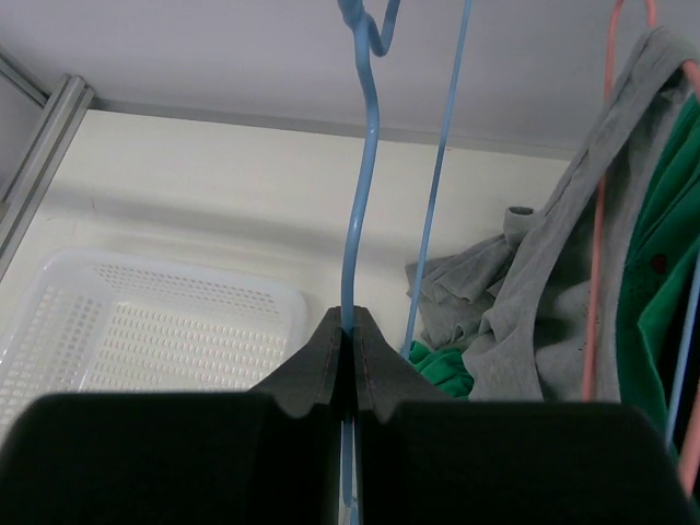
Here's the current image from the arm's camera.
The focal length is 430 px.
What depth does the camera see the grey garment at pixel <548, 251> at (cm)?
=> 29 centimeters.
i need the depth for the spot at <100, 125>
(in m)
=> 0.73 meters.
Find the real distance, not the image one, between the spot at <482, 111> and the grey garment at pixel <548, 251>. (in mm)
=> 359 millimeters.
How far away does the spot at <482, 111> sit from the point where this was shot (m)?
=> 0.58 meters.
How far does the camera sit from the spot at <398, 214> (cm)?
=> 59 centimeters.
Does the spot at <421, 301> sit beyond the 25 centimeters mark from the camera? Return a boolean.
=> True
